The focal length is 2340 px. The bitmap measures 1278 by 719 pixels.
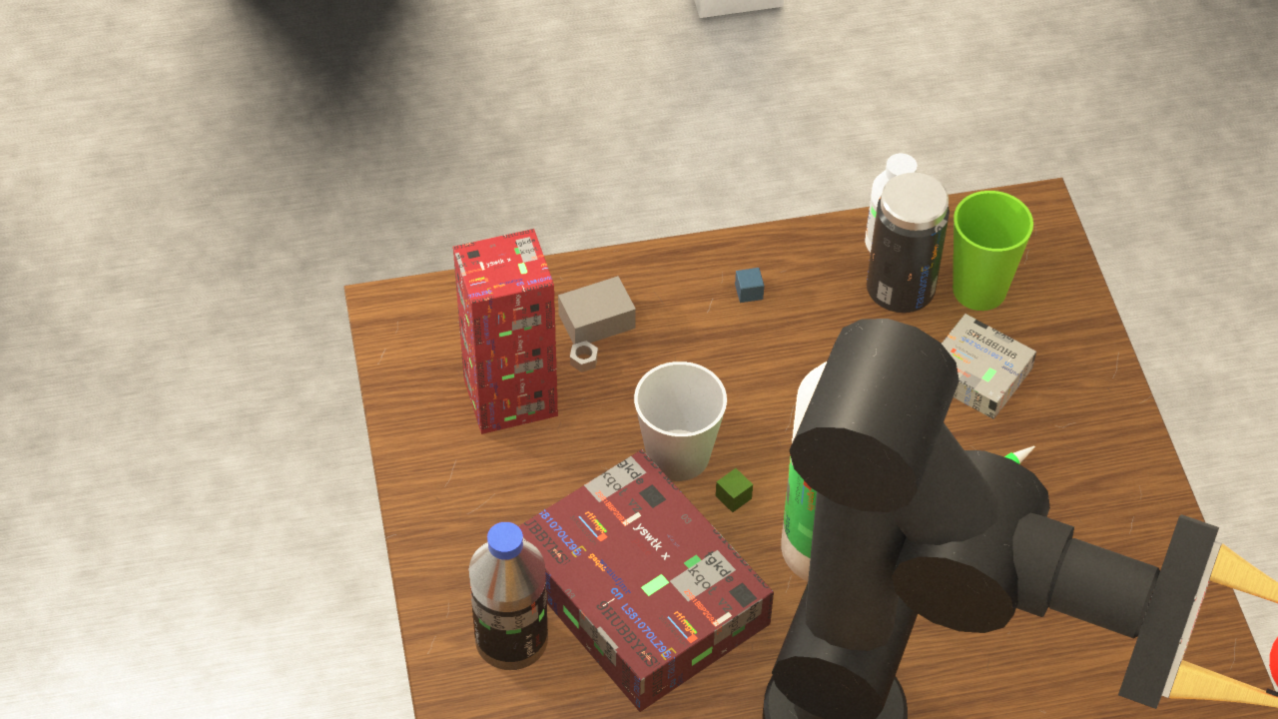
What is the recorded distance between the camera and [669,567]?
2115mm

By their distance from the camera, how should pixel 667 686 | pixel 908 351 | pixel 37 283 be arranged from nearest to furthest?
pixel 908 351, pixel 667 686, pixel 37 283

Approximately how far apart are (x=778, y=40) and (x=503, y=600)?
6.433 ft

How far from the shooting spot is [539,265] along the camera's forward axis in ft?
6.999

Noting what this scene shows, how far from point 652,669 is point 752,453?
0.962 feet

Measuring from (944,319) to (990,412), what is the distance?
0.127 meters

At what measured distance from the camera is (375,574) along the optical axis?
10.474 ft

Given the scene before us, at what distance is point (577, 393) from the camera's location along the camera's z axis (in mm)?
2302

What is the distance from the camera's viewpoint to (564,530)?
7.011ft

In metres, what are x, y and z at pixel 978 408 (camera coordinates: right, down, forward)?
(0.332, 0.048, 2.291)

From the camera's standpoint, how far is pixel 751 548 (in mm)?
2197

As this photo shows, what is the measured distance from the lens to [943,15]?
384.7cm

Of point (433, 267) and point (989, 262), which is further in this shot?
point (433, 267)

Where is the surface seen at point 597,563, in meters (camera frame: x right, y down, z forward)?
(-0.037, 0.184, 2.116)

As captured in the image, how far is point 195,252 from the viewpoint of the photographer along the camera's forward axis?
138.96 inches

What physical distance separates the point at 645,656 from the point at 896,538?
13.82 inches

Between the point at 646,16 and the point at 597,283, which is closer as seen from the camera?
the point at 597,283
